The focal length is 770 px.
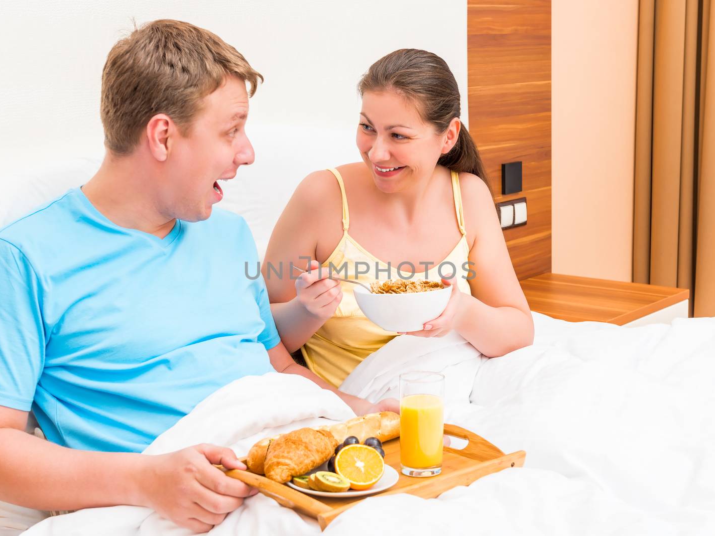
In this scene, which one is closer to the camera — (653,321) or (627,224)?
(653,321)

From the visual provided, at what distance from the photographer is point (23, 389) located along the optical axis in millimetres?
1091

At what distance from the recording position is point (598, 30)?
3.39 metres

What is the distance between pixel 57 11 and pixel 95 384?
0.85 metres

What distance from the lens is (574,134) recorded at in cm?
337

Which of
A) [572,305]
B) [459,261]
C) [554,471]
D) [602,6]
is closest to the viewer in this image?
[554,471]

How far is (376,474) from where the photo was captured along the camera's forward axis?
1.00 metres

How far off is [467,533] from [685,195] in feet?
10.3

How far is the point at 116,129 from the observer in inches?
49.2

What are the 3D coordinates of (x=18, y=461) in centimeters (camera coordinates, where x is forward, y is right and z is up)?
(104, -46, -26)

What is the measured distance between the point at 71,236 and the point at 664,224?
10.3 ft

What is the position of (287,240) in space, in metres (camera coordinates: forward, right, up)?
(1.70, -0.15, 0.06)

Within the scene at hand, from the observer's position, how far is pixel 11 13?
4.99 feet

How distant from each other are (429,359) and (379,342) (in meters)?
0.16

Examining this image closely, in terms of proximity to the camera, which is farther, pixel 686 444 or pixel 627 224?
pixel 627 224

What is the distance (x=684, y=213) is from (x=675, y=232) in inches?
4.0

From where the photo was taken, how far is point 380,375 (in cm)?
162

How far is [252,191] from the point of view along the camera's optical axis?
181 cm

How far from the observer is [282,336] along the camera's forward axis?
1.63m

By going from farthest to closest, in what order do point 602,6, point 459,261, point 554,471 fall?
point 602,6
point 459,261
point 554,471

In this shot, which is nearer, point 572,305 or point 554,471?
point 554,471

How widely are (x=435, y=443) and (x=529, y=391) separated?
430mm

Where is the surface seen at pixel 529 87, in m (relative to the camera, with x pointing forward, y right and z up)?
(2.95, 0.66, 0.69)
